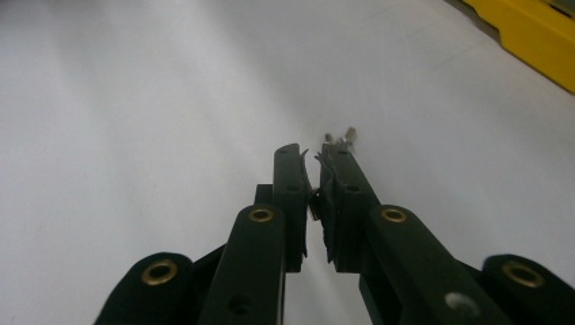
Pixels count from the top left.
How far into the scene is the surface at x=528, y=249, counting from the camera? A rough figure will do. 13cm
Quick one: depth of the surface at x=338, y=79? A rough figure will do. 18cm
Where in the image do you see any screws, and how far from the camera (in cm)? x=350, y=134, 16cm
